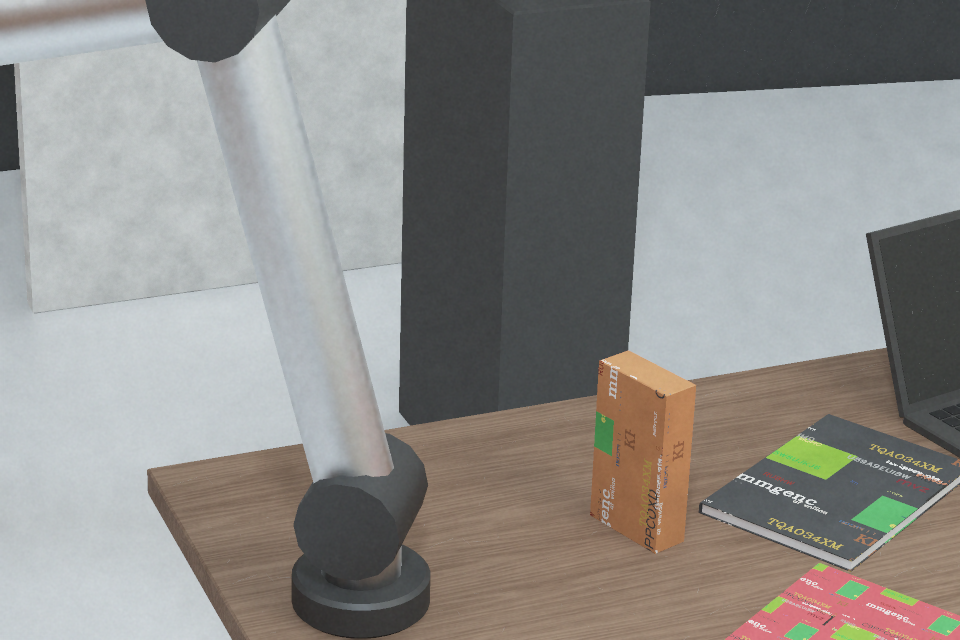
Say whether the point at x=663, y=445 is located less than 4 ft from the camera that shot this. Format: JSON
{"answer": false}

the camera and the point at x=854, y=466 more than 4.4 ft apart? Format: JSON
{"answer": true}

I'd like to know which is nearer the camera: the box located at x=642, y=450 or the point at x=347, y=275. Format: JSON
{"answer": "box located at x=642, y=450"}

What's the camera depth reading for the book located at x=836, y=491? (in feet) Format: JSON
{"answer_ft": 7.5}

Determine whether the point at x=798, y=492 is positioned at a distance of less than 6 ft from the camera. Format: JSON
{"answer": false}

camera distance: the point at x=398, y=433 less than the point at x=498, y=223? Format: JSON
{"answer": true}

